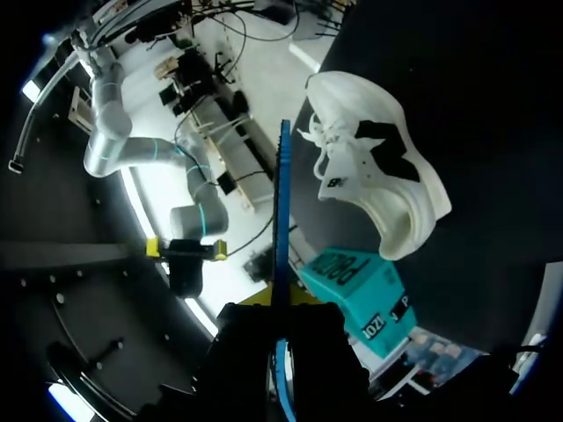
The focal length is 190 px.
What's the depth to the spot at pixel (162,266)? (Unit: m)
2.41 m
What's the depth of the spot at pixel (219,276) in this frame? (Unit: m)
3.01 m
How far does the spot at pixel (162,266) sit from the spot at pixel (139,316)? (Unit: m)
0.96 m
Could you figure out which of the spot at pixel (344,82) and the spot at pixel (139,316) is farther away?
the spot at pixel (139,316)
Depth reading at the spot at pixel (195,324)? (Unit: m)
2.58 m
